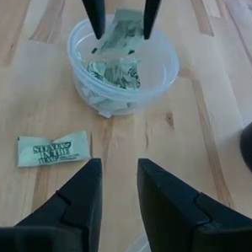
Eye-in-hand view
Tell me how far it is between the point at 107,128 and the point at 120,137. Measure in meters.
0.016 m
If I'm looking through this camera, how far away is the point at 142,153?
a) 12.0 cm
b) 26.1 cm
b
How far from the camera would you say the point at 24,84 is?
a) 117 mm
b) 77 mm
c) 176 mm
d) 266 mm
d
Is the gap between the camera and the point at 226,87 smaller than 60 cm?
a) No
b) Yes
b
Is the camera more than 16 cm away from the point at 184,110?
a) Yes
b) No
a
